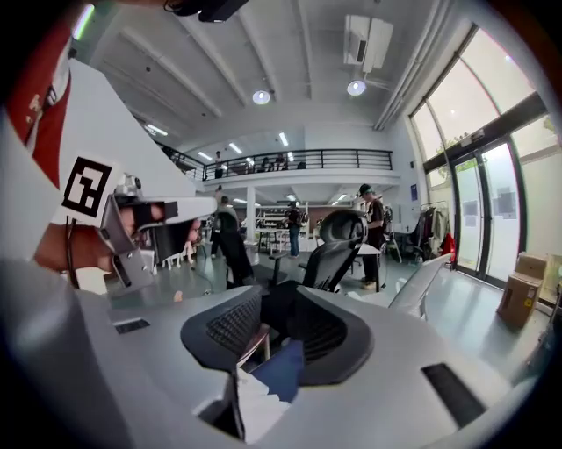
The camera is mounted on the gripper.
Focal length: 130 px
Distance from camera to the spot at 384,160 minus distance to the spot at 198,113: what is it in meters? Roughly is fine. -0.6m, approximately.
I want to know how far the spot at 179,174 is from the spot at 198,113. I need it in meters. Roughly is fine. ~4.1m
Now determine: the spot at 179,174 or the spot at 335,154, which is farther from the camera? The spot at 335,154 is deeper.
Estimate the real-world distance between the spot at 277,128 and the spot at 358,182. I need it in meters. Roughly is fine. I get 3.9m.
